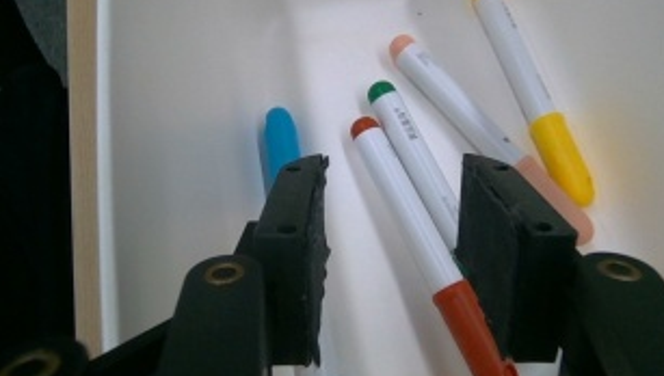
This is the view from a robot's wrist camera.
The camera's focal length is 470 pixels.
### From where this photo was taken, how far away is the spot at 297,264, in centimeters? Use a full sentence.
The estimated depth of the spot at 297,264 from the camera is 7.5 cm.

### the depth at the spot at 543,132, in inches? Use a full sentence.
In this image, the depth of the spot at 543,132 is roughly 8.8 in.

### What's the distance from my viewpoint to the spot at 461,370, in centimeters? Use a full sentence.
From the lens, the spot at 461,370 is about 20.2 cm away.

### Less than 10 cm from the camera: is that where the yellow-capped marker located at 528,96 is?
No.

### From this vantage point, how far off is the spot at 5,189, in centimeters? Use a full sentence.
Along the camera's viewing axis, the spot at 5,189 is 29.0 cm out.

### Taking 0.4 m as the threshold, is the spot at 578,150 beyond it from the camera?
No.

